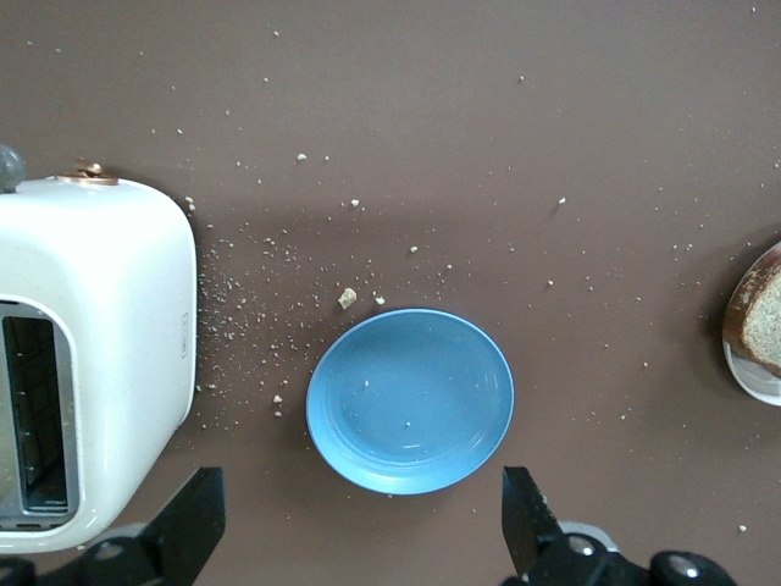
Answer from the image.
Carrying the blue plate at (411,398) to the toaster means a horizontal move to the left in the frame.
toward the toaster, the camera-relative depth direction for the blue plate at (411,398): closer
